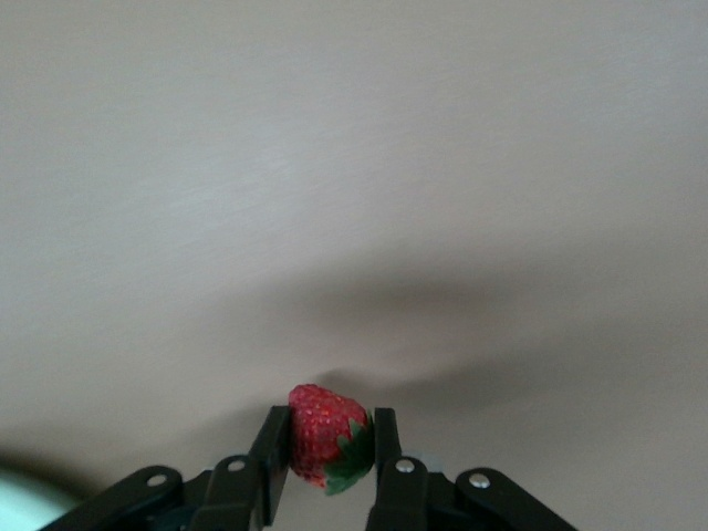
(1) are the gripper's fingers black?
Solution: yes, the fingers are black.
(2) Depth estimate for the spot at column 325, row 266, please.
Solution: 19.1 centimeters
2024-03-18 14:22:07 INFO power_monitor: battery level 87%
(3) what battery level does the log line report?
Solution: the log line reports a battery level of 87%.
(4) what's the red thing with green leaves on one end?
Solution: a strawberry
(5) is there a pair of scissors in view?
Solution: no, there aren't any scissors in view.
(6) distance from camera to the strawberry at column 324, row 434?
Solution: 14.7 centimeters
